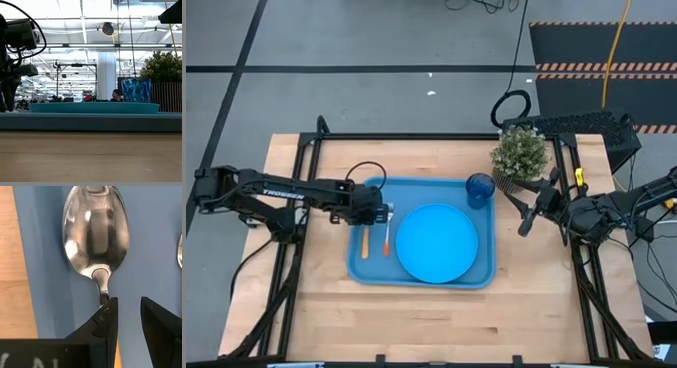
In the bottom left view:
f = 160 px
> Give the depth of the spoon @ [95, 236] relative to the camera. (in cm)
11.1 centimeters.
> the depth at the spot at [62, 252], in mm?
120 millimeters.
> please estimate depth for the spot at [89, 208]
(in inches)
4.1 inches.
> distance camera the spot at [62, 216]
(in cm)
11.3 centimeters.
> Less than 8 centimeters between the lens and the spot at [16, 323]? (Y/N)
N.
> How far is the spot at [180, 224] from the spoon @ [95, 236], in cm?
7.0 centimeters.
